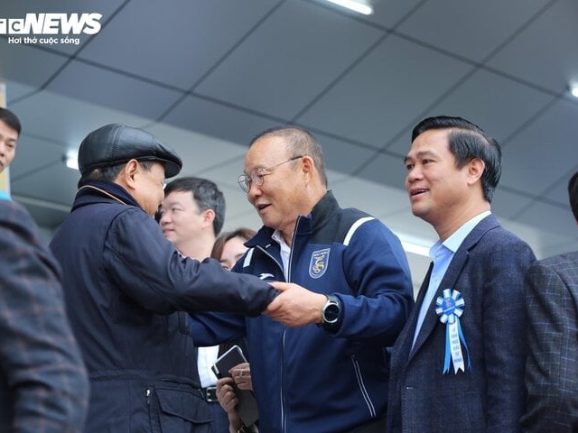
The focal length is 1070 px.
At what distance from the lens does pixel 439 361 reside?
284 cm

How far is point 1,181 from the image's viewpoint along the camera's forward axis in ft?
17.6

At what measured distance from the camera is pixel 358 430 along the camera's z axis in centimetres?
311

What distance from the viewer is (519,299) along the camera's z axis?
276cm

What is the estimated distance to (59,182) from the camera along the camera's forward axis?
7.71 m

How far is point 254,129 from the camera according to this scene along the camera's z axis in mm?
7140

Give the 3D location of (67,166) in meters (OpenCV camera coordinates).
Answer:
(-1.55, -0.35, 7.45)

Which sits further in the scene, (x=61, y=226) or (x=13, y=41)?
(x=13, y=41)

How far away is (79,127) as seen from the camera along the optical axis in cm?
685

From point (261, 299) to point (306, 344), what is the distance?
1.10 feet

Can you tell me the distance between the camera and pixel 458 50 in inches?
271

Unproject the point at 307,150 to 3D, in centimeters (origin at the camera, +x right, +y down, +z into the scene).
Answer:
(6, -23, 363)

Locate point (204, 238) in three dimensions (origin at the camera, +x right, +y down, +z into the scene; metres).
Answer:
(-0.38, 0.10, 4.82)

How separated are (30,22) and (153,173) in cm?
313

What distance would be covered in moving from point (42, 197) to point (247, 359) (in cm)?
436

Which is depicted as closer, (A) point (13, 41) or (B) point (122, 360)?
(B) point (122, 360)

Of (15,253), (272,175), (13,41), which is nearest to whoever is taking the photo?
(15,253)

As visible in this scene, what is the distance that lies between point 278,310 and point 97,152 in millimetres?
729

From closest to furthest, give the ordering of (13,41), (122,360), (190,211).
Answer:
(122,360)
(190,211)
(13,41)

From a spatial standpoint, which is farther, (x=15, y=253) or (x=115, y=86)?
(x=115, y=86)

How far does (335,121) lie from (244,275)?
14.2 feet

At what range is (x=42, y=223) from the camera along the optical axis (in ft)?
27.5

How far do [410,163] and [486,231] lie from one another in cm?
38
